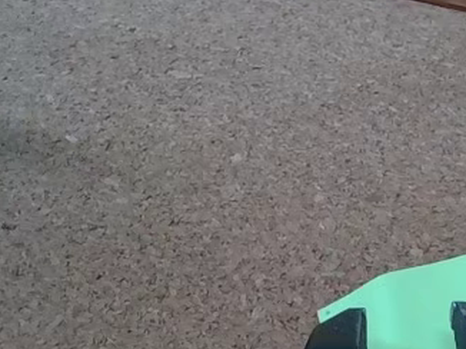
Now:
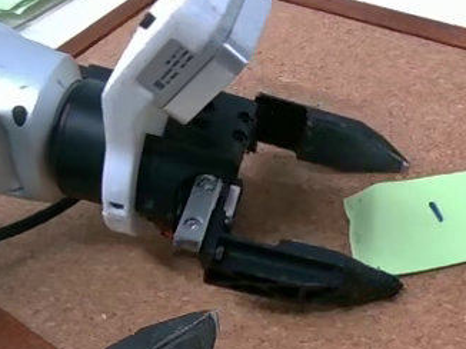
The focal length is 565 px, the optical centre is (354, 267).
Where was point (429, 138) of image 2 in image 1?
[453, 168]
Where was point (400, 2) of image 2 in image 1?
out of view
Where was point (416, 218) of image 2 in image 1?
out of view
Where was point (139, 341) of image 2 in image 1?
on the gripper
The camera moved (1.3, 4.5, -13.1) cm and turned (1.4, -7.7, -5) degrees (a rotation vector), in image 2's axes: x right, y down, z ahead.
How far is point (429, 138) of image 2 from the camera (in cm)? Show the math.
In image 1: (453, 168)
Lens distortion: small
With the camera's turn undone = (453, 168) rotated by (-1.4, 7.7, 5) degrees = (541, 192)
Disparity in x = 541 − 429 = 112 px
Pixels from centre = 541 − 354 = 187 px
Depth = (focal length × move right − pixels from centre × move ahead) ÷ disparity = (565 × 1.3 − 187 × (-13.1)) ÷ 112 = (734.5 − (-2449.7)) ÷ 112 = 3184.2 ÷ 112 = 28.4 cm
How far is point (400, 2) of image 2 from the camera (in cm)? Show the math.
In image 1: out of view, so can't triangulate
Estimated depth ≈ 38.1 cm
